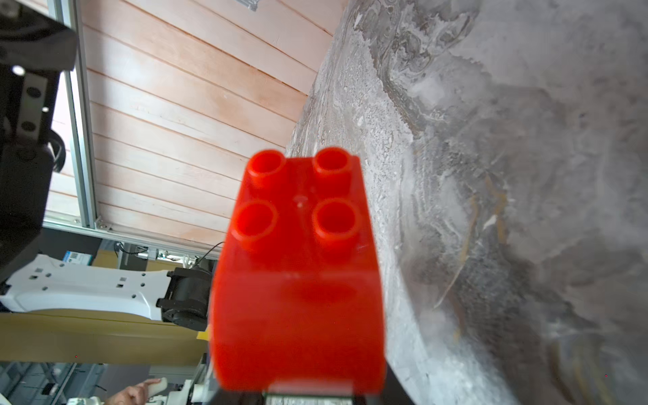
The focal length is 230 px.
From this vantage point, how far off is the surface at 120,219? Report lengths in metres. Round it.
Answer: 0.66 metres
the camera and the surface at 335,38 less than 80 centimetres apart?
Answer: yes
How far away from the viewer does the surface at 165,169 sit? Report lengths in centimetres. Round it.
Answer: 58 centimetres
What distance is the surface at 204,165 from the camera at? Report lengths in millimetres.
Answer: 584 millimetres
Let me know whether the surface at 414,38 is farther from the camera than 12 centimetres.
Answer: yes
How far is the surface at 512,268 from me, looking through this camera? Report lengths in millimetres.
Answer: 88 millimetres
